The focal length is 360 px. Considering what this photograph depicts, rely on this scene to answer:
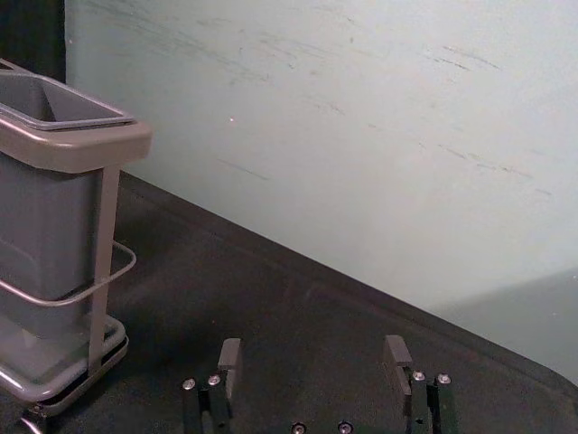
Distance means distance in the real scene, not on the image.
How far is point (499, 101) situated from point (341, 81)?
0.257 m

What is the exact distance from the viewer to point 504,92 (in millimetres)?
558

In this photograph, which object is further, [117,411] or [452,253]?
[452,253]

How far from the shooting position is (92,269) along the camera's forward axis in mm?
184

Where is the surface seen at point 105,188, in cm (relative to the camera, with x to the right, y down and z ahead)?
(-8.4, -1.3, 16.3)

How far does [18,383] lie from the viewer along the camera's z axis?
7.39 inches

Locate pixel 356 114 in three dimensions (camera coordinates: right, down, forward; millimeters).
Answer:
(122, -186, 639)

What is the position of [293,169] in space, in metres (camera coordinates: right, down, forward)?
(0.010, -0.096, 0.713)

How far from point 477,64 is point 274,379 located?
555mm

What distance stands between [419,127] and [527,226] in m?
0.258

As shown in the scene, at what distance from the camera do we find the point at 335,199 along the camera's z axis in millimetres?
708

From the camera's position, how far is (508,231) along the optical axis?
2.066 ft

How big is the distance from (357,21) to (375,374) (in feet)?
1.770

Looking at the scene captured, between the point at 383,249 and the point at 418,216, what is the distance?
0.096 meters

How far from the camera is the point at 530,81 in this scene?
54.2 centimetres

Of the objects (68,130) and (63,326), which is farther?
(63,326)

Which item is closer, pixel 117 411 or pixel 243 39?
pixel 117 411

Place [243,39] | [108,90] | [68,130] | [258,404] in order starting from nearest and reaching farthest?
[68,130], [258,404], [243,39], [108,90]

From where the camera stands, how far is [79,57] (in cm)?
76.9

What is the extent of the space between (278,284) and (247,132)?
42.4 cm

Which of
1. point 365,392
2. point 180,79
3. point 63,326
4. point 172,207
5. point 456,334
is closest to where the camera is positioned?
point 63,326

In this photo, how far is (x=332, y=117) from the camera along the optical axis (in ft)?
2.142

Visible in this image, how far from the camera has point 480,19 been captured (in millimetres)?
533
